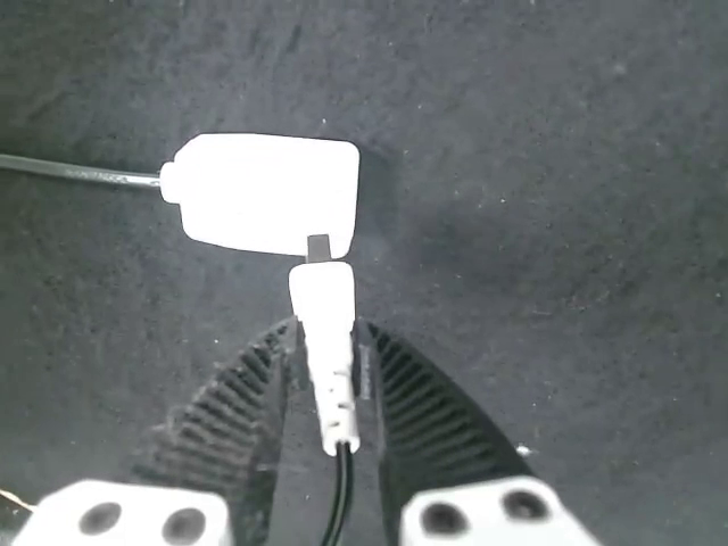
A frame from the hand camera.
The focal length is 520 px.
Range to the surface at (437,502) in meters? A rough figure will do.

0.08 metres

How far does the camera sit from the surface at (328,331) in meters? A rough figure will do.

0.13 metres

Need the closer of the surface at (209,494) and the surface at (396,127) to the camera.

The surface at (209,494)

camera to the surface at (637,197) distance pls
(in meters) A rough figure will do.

0.15 metres

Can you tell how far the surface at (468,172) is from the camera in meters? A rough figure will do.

0.15 metres

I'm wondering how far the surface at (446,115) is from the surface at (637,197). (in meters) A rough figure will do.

0.06 metres

